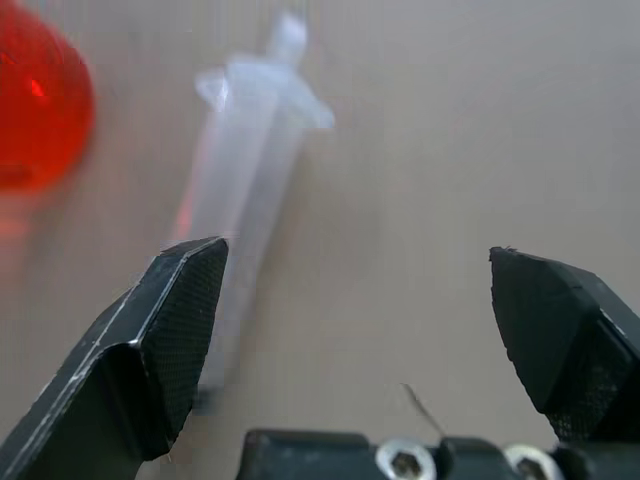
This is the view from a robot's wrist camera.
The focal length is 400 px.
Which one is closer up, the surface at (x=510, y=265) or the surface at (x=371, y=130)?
The surface at (x=510, y=265)

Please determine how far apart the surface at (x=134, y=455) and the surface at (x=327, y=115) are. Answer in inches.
Roughly 5.2 inches

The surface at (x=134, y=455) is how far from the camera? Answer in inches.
Roughly 2.6 inches

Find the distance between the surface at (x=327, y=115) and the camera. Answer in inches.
Roughly 6.3 inches

